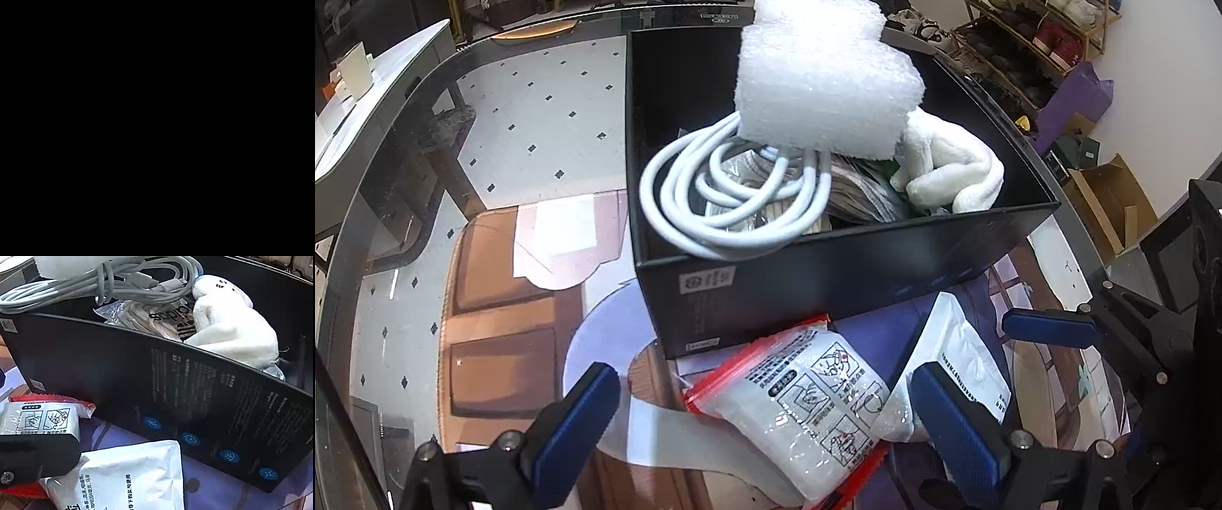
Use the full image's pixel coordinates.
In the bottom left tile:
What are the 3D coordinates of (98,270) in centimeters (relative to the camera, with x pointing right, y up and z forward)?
(-2.8, 6.1, 12.7)

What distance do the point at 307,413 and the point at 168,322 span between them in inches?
4.08

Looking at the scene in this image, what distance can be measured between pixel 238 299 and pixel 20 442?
0.121 meters

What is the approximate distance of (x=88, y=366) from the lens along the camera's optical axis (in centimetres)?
12.5

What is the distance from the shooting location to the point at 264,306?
0.177 m

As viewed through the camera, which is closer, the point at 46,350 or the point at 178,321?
the point at 46,350

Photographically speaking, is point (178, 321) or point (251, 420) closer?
point (251, 420)

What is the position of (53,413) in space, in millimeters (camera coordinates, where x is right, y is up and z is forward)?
(-56, -15, 134)

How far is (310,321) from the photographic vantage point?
0.162m

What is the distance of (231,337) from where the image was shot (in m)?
0.102

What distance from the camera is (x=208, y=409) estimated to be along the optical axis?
0.352ft

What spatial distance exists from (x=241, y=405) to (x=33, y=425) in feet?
0.342

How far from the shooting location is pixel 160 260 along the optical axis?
15.1 centimetres

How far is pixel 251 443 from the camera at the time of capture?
0.107m

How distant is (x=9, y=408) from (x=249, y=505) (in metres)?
0.146

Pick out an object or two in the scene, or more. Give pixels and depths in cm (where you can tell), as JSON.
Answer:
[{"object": "black box", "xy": [212, 402], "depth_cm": 10.3}, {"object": "coiled white cable", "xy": [106, 282]}, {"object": "red-edged clear pouch", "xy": [41, 418]}, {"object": "white plush cloth", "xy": [234, 325], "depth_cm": 10.3}]

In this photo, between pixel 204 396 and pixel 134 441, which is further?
pixel 134 441

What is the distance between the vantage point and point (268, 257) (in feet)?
4.829
